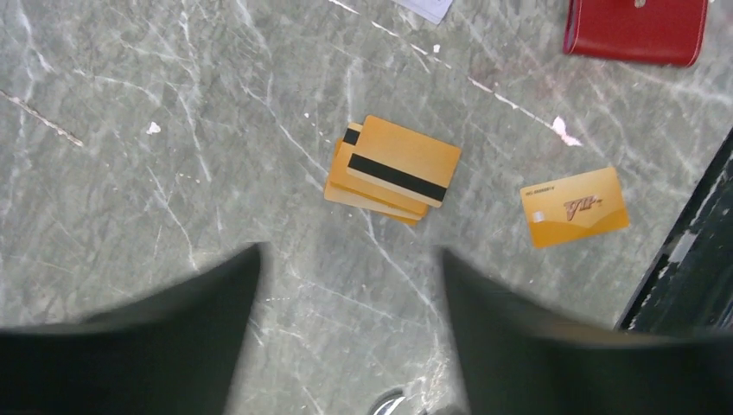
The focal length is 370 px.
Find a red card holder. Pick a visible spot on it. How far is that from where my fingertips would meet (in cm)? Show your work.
Where the fingertips would meet: at (350, 253), depth ~ 14.9 cm
Red card holder: at (650, 34), depth ~ 30.8 cm
Ahead = object depth - fingertip depth = 30.8 - 14.9 = 15.9 cm
Right of the fingertips ~ 24.4 cm
Down from the fingertips ~ -16.4 cm
Straight-line distance = sqrt(ahead**2 + right**2 + down**2) = sqrt(15.9**2 + 24.4**2 + (-16.4)**2) = 33.4 cm
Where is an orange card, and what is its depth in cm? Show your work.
Position in the image: (573, 205)
Edges: (526, 219), (622, 196)
Apparent span = sqrt((622 - 526)**2 + (219 - 196)**2) = 99 px
True span ~ 8.6 cm
Distance = focal length * true span / apparent span = 370 * 8.6 / 99 = 32.1 cm
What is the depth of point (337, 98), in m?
0.327
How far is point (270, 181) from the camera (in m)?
0.325
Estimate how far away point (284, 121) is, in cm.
32.7
